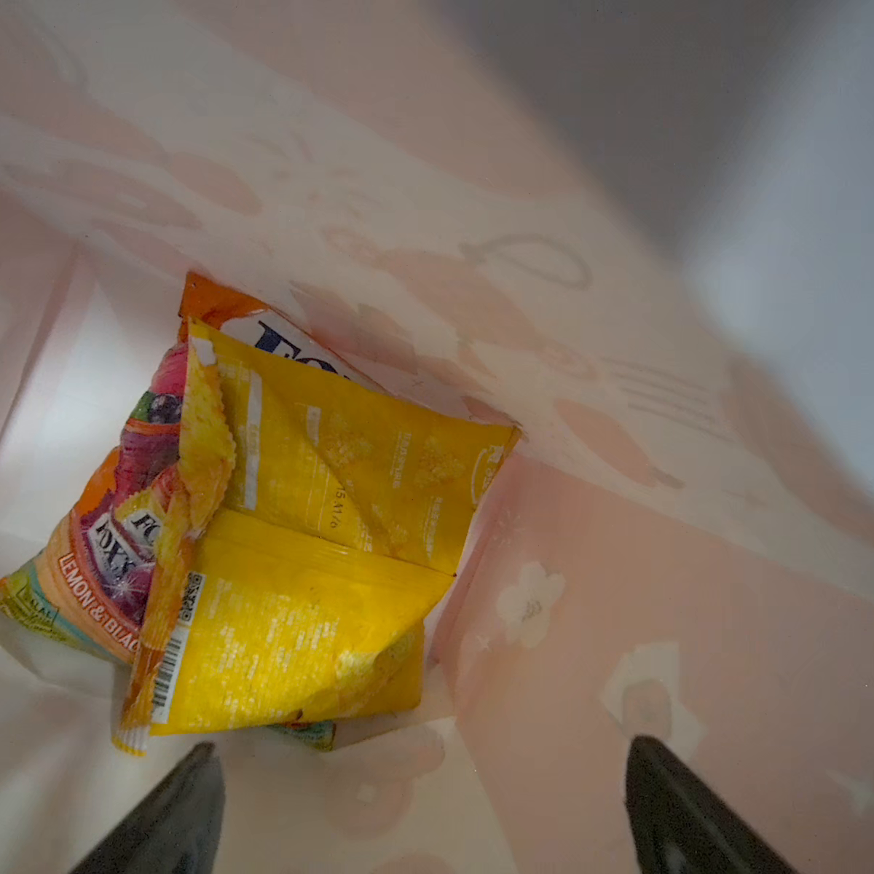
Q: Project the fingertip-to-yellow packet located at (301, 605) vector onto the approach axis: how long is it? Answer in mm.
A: 100 mm.
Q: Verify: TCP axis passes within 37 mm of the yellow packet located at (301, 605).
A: No.
